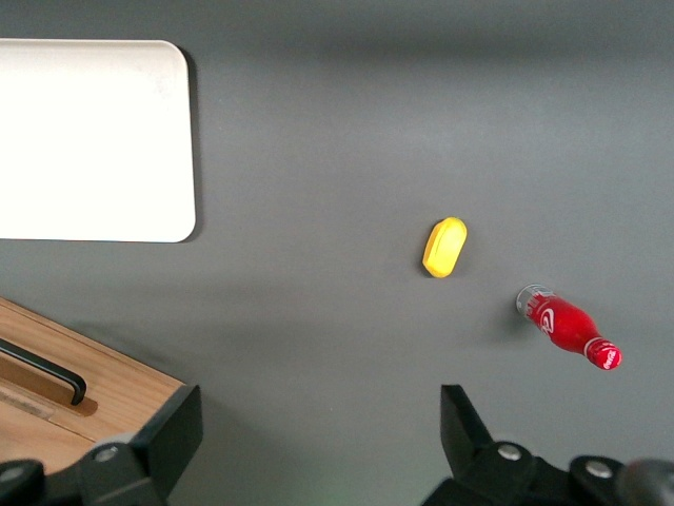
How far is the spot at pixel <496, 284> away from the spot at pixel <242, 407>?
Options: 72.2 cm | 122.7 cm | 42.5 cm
42.5 cm

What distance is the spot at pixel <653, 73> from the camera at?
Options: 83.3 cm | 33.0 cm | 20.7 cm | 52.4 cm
52.4 cm

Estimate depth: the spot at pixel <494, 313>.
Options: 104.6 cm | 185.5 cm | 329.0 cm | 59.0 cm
59.0 cm

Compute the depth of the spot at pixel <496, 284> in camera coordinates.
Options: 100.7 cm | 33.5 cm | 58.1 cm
58.1 cm

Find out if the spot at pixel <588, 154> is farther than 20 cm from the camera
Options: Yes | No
Yes

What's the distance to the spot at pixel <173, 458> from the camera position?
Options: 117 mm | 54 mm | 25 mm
117 mm

